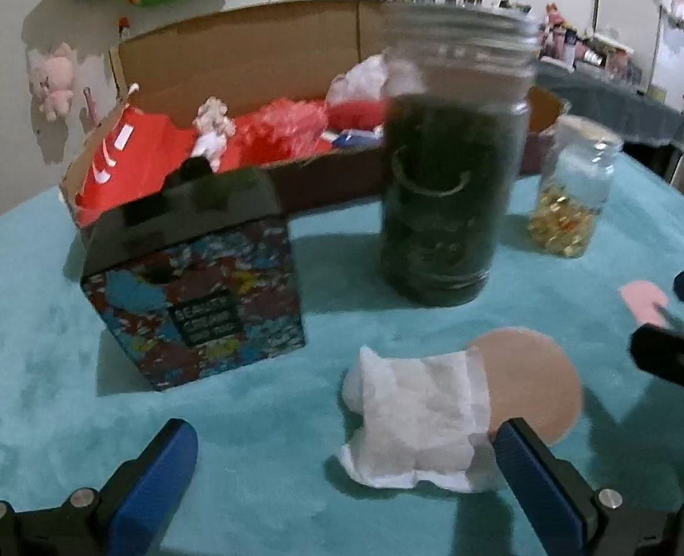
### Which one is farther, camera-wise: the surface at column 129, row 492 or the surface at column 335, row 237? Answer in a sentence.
The more distant is the surface at column 335, row 237.

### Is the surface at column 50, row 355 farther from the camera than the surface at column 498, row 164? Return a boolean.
true

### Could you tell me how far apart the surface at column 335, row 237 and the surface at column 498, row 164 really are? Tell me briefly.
Looks like 10.5 cm.

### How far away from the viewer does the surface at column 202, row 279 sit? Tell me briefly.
Looks like 10.6 cm.

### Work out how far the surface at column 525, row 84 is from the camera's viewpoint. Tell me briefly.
Estimated at 10.2 cm.

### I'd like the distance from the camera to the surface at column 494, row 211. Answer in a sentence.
That's 13.2 cm.

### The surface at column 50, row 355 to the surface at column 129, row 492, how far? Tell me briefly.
Somewhere around 13.3 cm.

